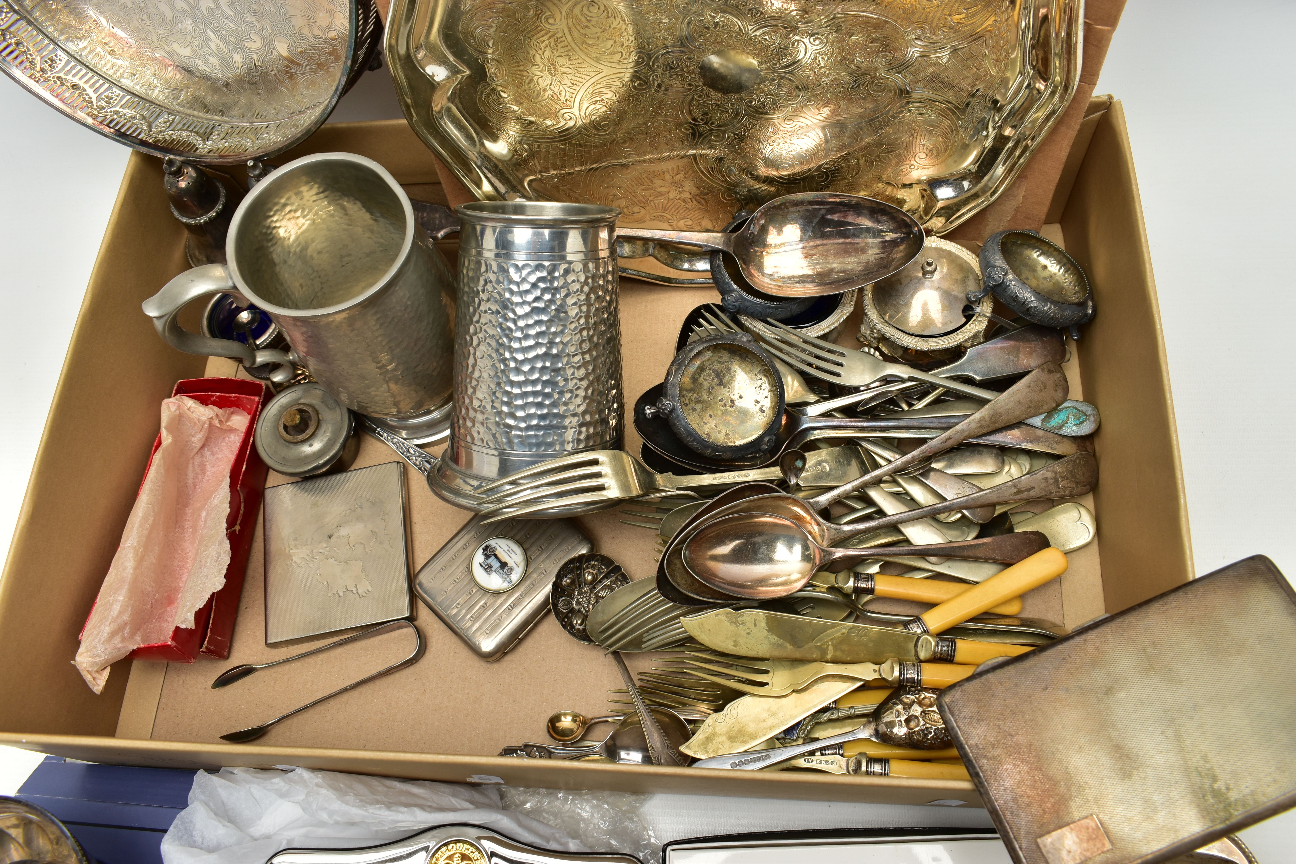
<question>Compute the real length of the fork at (636, 481). Answer in centimeters. Leave out the unit.</question>
<answer>16.8</answer>
<question>need distance the fish fork at (810, 672) to the fork at (636, 481)
Answer in centimeters. Leave out the unit.</question>
<answer>11.7</answer>
<question>What does the white tissue paper at (169, 539) measure across (centimeters)? Leave out the unit.</question>
<answer>5.6</answer>
